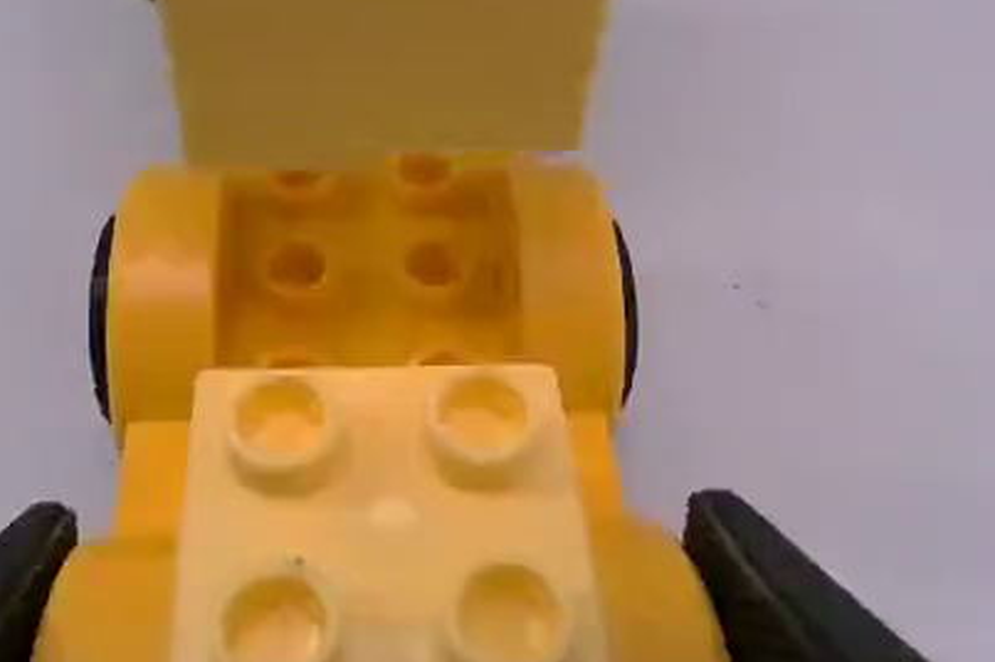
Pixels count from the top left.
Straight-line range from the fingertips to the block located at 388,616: 1 in.
